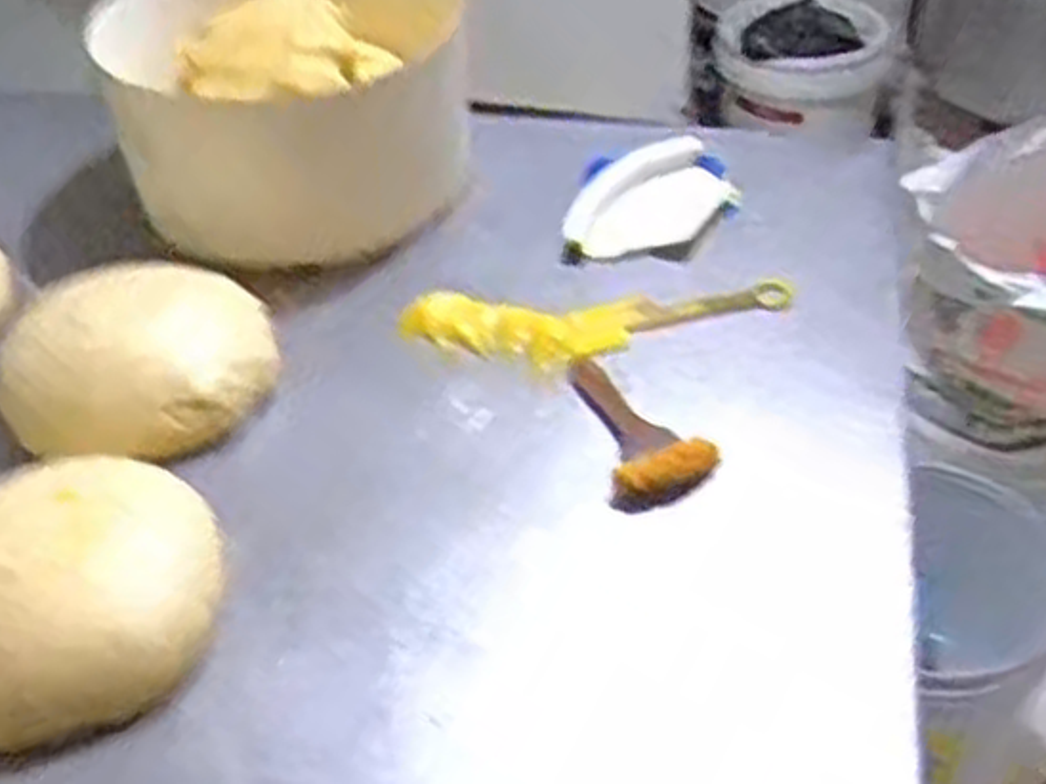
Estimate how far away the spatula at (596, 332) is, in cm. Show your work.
Edges: (398, 320), (787, 308)
Physical size ~ 27.4 cm
Size in pixels = sqrt((787 - 398)**2 + (320 - 308)**2) = 389 px
Focal length ~ 1330 px
Depth = focal length * physical size / size in pixels = 1330 * 27.4 / 389 = 93.7 cm
